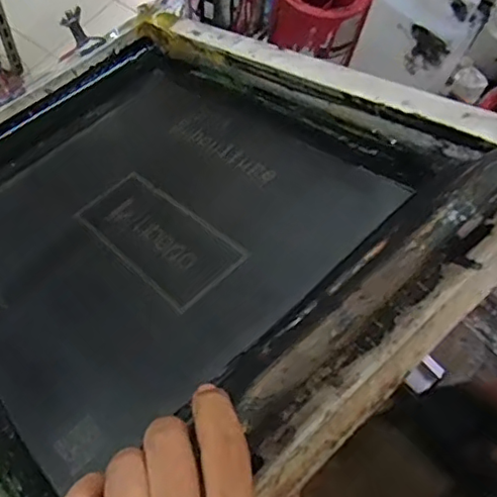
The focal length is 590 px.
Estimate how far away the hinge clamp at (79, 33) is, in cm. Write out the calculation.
Opposite edges: (80, 7), (80, 54)
Physical size: about 5.9 cm
Apparent size = 54 - 7 = 47 px
Depth = focal length * physical size / apparent size = 590 * 5.9 / 47 = 74.1 cm
